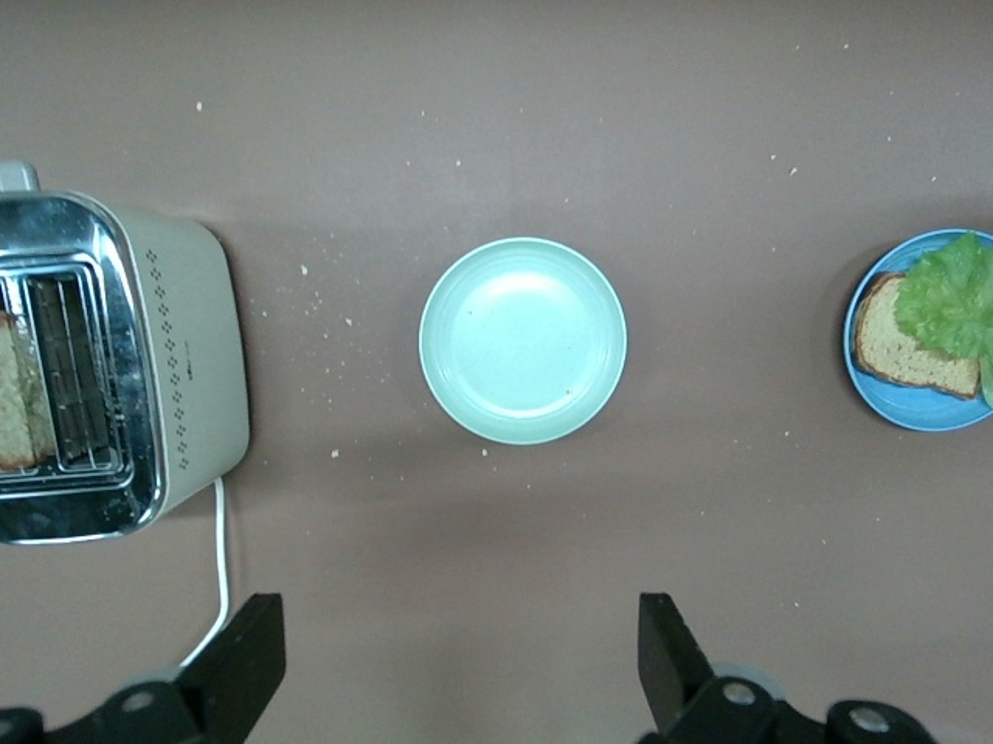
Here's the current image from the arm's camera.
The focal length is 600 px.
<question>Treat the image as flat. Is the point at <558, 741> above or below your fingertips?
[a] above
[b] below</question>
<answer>b</answer>
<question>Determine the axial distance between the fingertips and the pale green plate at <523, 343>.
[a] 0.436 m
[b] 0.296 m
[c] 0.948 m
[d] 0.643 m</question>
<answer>a</answer>
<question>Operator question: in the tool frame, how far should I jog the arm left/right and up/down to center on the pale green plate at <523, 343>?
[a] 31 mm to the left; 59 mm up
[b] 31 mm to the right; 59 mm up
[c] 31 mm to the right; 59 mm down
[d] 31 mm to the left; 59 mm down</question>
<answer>b</answer>
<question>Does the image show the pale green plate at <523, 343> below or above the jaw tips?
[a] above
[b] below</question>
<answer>a</answer>
